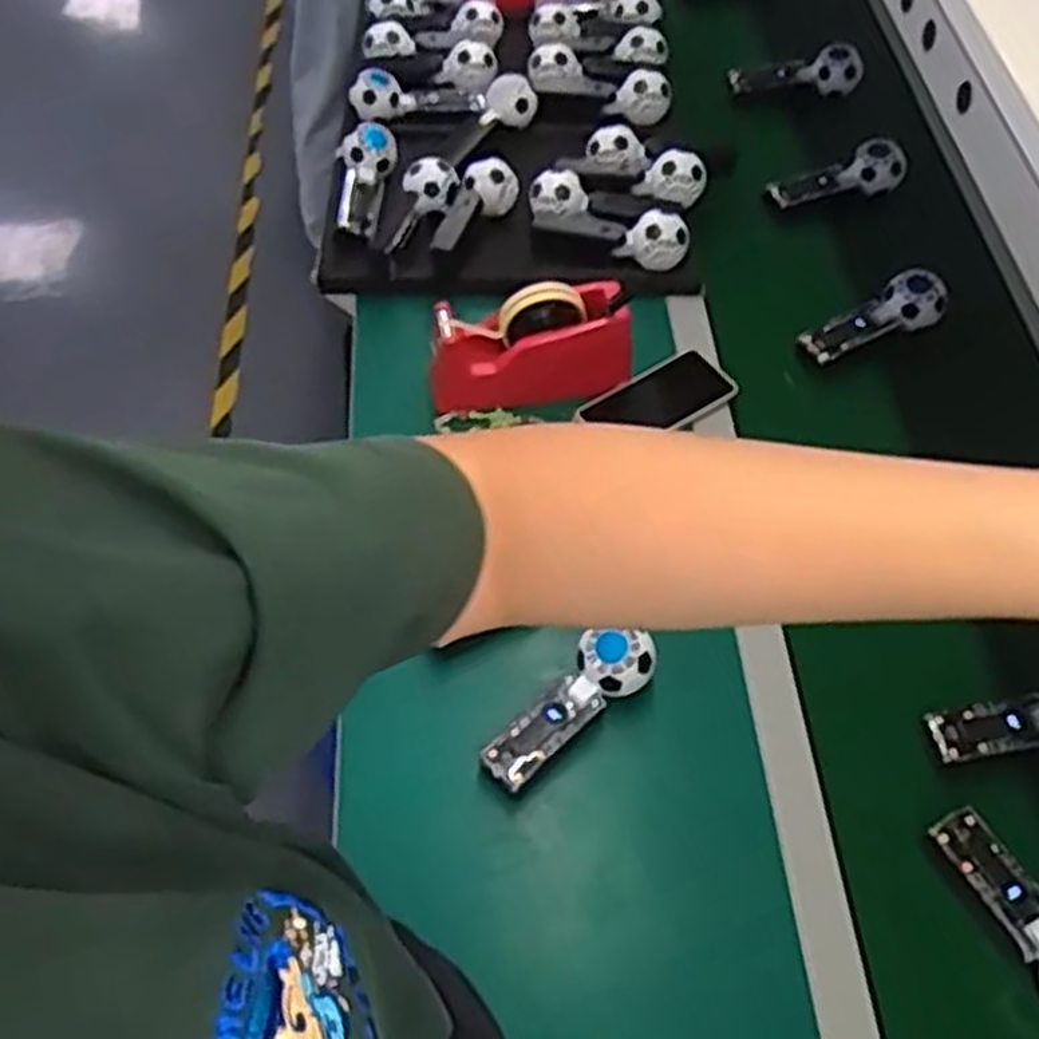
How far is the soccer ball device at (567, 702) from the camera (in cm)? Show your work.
Edge pixels: (645, 631), (495, 782)
Physical size ≈ 17.5 cm
Apparent size = √((645 - 495)² + (782 - 631)²) = 213 px
Focal length ≈ 1010 px
Depth = focal length · physical size / apparent size = 1010 · 17.5 / 213 = 83.0 cm
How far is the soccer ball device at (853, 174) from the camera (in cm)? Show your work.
Edge pixels: (779, 209), (905, 153)
Physical size ≈ 16.7 cm
Apparent size = √((905 - 779)² + (209 - 153)²) = 138 px
Depth = focal length · physical size / apparent size = 1010 · 16.7 / 138 = 122.2 cm
